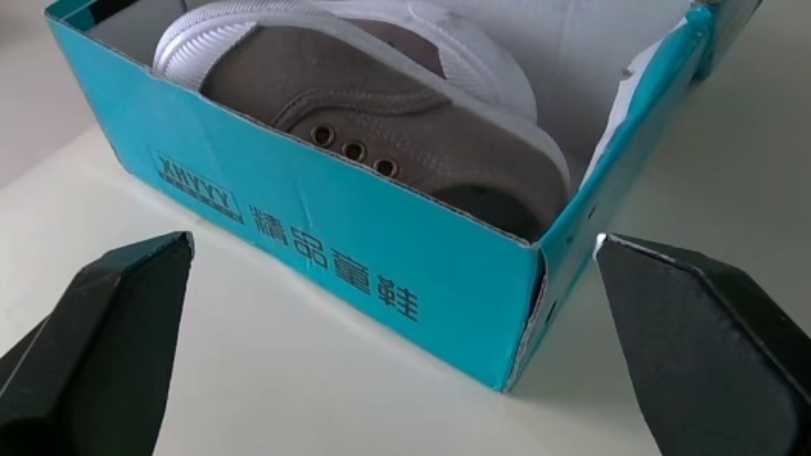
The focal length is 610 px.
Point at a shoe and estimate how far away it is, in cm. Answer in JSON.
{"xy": [357, 84], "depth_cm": 21.6}
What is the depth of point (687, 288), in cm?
7.8
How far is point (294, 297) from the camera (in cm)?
24.1
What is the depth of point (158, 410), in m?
0.08
